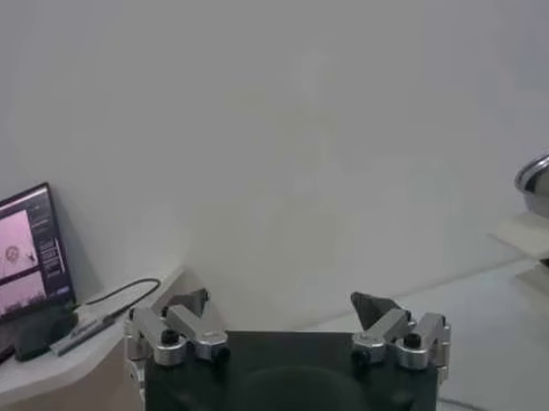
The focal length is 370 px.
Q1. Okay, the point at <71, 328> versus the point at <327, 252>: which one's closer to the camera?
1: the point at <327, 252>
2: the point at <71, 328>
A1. 2: the point at <71, 328>

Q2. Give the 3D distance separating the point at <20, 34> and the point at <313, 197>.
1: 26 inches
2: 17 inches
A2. 1: 26 inches

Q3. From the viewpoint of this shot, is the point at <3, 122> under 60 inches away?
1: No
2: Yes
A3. 2: Yes

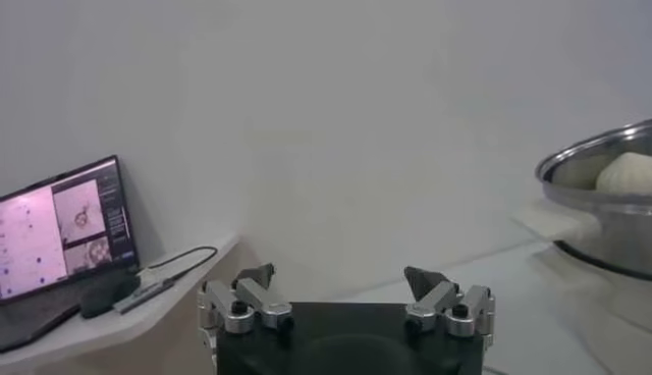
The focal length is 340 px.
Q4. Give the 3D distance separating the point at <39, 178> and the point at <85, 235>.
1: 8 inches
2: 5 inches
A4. 1: 8 inches

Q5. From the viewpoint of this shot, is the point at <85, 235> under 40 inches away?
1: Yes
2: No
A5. 1: Yes

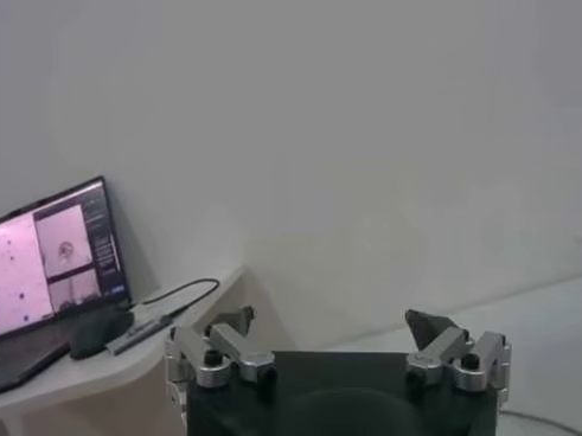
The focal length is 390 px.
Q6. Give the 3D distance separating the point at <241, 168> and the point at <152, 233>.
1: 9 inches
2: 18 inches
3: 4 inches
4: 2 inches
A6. 1: 9 inches

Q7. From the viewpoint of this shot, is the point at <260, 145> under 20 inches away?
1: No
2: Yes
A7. 1: No

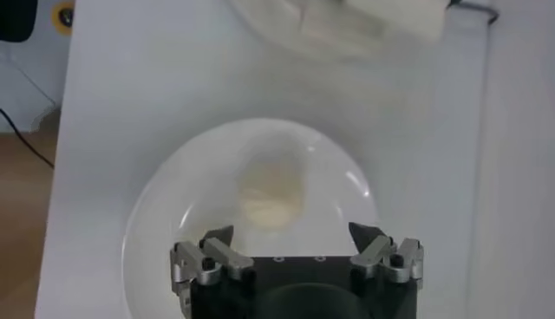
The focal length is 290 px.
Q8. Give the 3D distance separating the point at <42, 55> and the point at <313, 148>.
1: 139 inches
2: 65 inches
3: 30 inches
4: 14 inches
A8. 3: 30 inches

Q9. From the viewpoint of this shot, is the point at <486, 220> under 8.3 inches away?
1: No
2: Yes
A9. 1: No

